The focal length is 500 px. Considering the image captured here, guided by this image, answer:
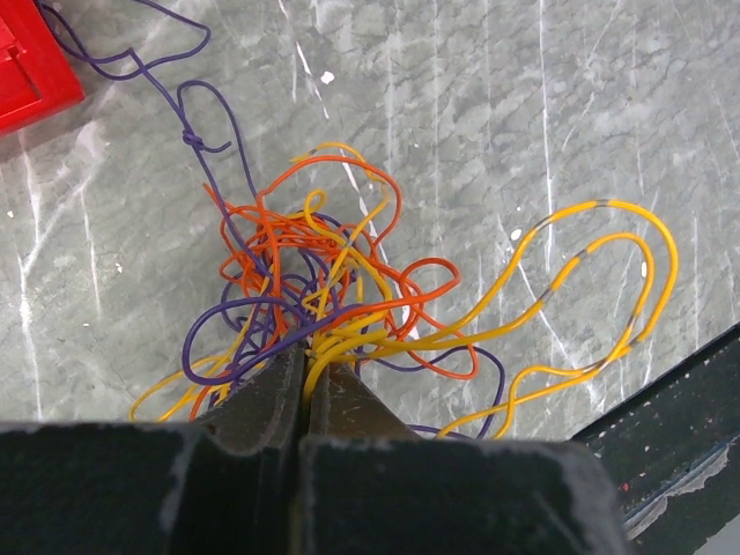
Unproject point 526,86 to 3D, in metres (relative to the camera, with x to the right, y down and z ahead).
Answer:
(0.095, -0.116, 0.309)

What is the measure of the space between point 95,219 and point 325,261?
0.108m

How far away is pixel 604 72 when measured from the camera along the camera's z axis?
0.332 meters

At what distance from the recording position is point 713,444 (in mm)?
370

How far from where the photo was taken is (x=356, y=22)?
0.879ft

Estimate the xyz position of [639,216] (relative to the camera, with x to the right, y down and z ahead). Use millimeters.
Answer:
(179, -40, 344)

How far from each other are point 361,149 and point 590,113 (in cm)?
16.1

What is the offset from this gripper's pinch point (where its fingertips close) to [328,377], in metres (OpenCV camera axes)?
(0.007, 0.002, -0.046)

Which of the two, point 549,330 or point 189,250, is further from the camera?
point 549,330

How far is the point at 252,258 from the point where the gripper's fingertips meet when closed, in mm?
91

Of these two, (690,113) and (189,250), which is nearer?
(189,250)

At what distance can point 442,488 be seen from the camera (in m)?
0.032

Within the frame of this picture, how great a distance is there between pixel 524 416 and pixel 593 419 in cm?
5.5

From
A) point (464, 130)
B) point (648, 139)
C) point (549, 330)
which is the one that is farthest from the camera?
point (648, 139)

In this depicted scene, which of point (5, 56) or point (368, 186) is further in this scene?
point (368, 186)

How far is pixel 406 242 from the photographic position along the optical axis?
279mm

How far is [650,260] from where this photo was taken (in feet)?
1.125

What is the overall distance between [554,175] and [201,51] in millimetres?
217

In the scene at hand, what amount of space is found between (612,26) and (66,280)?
14.10 inches

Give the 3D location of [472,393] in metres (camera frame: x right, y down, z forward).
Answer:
(0.059, 0.068, 0.296)

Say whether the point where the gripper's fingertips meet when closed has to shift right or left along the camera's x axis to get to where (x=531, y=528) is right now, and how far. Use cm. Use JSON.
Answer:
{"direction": "right", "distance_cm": 2.6}

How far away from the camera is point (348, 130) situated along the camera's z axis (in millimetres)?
267

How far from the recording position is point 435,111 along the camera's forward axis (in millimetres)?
286

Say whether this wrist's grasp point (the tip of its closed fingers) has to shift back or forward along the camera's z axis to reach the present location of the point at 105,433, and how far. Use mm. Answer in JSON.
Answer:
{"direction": "back", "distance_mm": 115}

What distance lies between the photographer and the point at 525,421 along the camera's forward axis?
1.018 feet

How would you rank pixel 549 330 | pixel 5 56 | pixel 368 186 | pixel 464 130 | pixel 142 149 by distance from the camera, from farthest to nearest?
pixel 549 330
pixel 464 130
pixel 368 186
pixel 142 149
pixel 5 56

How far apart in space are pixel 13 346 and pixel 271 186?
5.42 inches
